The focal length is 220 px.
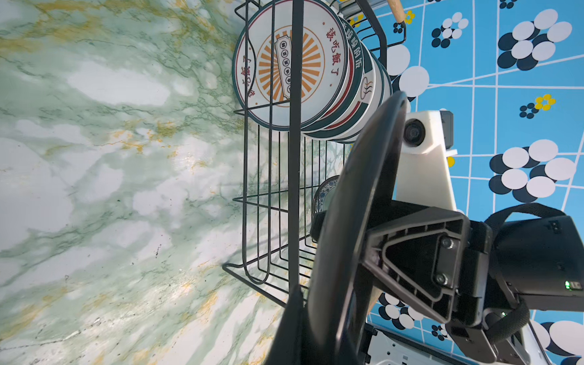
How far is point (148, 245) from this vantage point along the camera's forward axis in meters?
0.279

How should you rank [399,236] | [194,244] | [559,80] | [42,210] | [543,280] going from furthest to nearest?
[559,80] → [194,244] → [42,210] → [543,280] → [399,236]

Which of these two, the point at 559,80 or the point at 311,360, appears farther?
the point at 559,80

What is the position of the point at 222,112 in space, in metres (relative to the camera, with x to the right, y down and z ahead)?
(-0.104, -0.100, 0.342)

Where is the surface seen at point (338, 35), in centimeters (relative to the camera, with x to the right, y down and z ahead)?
(6.4, -19.0, 29.4)

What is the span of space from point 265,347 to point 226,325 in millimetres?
122

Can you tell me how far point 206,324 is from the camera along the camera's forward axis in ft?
1.131

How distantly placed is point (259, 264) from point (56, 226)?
27.5 centimetres

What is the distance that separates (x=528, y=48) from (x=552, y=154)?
0.227 meters

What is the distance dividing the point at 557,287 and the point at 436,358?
14.29 inches

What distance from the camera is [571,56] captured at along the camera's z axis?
40.5cm

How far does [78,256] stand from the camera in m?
0.233

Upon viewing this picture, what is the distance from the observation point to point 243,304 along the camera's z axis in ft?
1.303

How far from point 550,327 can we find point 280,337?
0.828 m

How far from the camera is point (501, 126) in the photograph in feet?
1.634

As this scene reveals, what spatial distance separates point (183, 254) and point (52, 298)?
0.376ft

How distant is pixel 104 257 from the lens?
0.248 m

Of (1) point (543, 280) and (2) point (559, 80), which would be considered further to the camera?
(2) point (559, 80)

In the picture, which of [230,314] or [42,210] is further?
[230,314]

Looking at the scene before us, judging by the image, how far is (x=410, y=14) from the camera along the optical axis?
569 mm

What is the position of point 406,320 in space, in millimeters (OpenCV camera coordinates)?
(391, 437, 760)

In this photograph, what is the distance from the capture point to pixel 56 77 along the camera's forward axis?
0.211 metres

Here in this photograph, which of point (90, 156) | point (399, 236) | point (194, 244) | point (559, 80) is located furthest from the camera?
point (559, 80)
